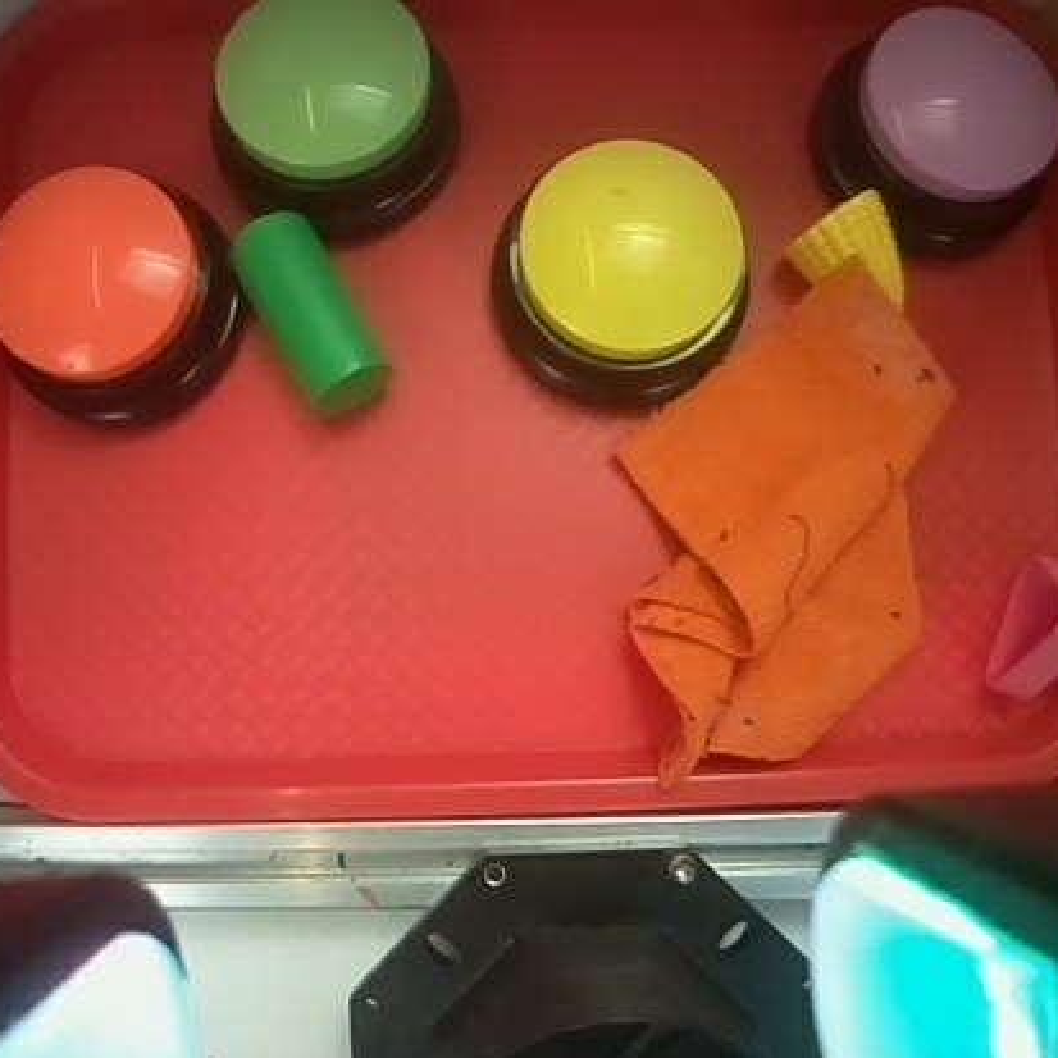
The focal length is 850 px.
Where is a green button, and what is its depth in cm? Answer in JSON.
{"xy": [326, 90], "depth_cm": 26.0}
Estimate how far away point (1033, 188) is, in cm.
27.0
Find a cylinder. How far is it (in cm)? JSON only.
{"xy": [311, 313], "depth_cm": 26.1}
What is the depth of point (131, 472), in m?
0.284
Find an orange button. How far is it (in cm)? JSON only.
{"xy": [93, 270], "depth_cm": 25.8}
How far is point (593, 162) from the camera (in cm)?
25.8
